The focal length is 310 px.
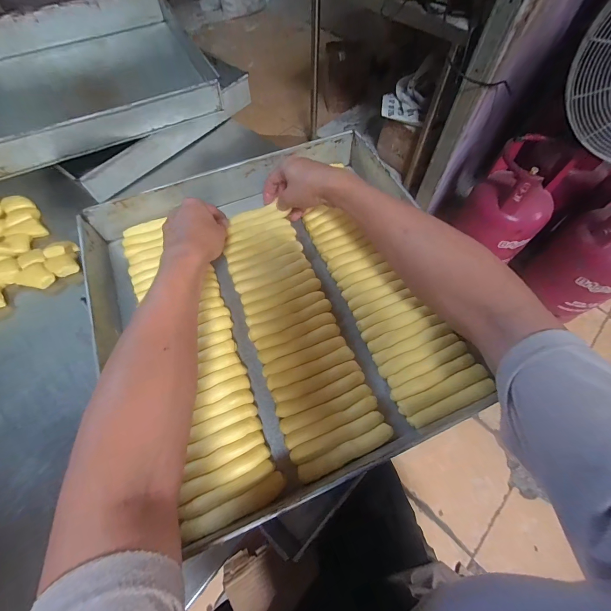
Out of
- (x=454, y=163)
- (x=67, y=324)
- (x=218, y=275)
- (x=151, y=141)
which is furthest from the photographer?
(x=454, y=163)

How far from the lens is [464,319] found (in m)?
0.281

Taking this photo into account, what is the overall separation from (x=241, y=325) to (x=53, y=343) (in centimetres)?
29.7

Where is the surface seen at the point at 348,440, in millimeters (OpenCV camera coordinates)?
(44, 138, 315)

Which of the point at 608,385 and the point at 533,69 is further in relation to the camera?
the point at 533,69

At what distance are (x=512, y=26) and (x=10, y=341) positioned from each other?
1.385 meters

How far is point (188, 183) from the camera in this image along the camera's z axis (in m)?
0.429

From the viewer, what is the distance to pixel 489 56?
3.059ft

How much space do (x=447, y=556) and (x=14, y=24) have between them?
1774mm

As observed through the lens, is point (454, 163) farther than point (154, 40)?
Yes

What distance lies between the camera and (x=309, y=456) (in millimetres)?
308

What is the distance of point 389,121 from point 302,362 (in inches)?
60.74

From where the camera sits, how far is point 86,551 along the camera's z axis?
163 mm

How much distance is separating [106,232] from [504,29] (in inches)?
45.95

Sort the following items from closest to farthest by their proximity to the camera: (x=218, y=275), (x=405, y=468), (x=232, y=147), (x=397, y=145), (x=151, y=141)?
(x=218, y=275)
(x=151, y=141)
(x=232, y=147)
(x=405, y=468)
(x=397, y=145)

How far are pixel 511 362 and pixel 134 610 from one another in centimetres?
27.8

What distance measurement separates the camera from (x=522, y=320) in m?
0.246

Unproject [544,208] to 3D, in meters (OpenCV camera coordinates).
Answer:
(0.860, -0.350, 1.109)

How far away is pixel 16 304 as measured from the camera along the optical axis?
0.480m

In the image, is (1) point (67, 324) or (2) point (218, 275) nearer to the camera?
(2) point (218, 275)

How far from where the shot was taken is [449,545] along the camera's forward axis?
1004 mm

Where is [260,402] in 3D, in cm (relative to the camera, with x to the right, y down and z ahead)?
(-5.2, 11.1, 34.9)

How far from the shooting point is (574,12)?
3.790 ft
